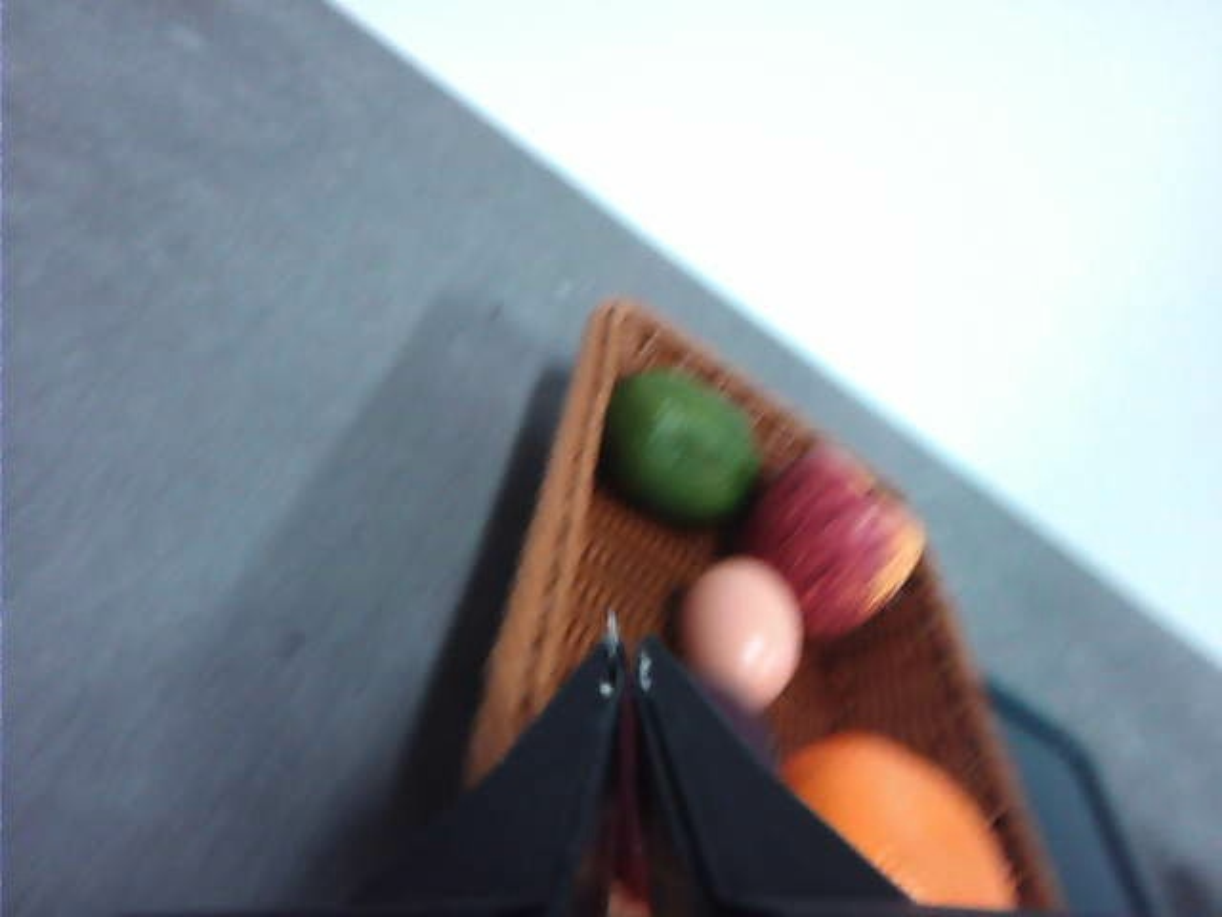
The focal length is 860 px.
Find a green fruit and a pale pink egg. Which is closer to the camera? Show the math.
Green fruit: at (682, 446), depth ≈ 35.1 cm
Pale pink egg: at (743, 633), depth ≈ 29.7 cm
Compare the depths: 29.7 < 35.1
Answer: pale pink egg
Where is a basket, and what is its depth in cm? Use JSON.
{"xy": [556, 575], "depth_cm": 22.0}
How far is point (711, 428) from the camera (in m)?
0.352
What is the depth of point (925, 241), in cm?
71.5
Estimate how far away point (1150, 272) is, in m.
0.719
